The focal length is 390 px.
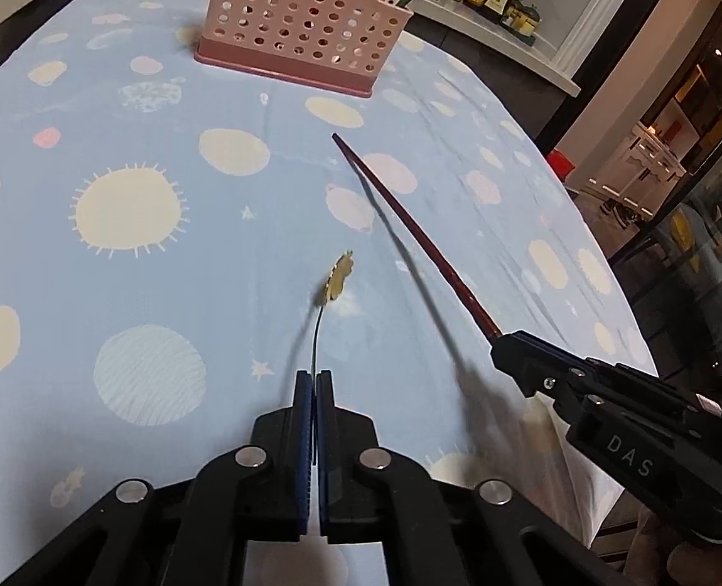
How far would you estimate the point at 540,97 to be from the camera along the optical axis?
3.268 ft

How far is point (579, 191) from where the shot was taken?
7.880ft

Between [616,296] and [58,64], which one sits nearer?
[58,64]

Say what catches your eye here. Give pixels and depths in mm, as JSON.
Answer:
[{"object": "pink basket", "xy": [300, 14], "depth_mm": 268}]

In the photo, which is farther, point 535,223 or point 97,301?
point 535,223

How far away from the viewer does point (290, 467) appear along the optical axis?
0.08 meters

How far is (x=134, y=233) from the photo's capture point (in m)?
0.17

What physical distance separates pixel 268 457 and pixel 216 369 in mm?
89

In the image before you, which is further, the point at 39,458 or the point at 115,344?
the point at 115,344

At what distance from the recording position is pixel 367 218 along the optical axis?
25.1 cm

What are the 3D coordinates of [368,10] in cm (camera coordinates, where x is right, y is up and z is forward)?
(1.5, 24.9, 27.7)

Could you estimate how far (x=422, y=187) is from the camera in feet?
0.99

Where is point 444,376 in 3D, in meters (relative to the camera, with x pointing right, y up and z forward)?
(0.047, -0.046, 0.207)

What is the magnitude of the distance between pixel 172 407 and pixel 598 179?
3.37 metres

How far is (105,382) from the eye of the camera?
130 millimetres

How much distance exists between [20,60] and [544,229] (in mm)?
528

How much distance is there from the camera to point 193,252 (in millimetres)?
181

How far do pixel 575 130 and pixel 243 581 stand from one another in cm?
242.3
